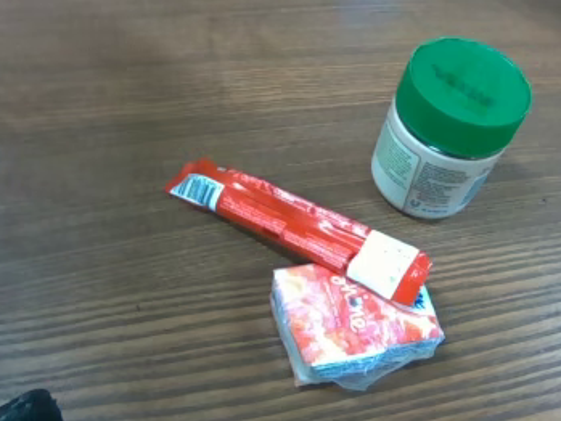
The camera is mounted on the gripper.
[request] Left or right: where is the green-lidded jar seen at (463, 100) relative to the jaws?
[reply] Right!
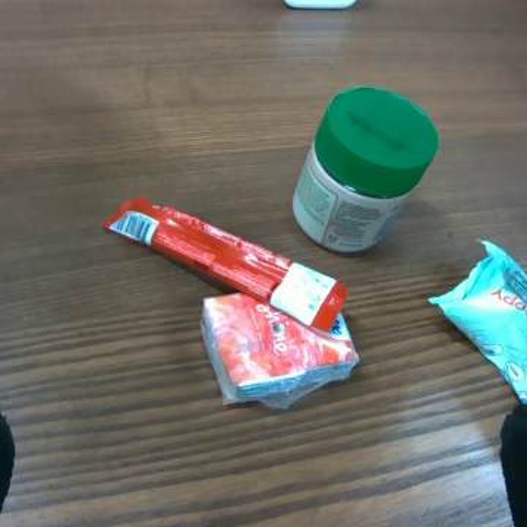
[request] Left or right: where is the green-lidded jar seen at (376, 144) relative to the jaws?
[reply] Right!
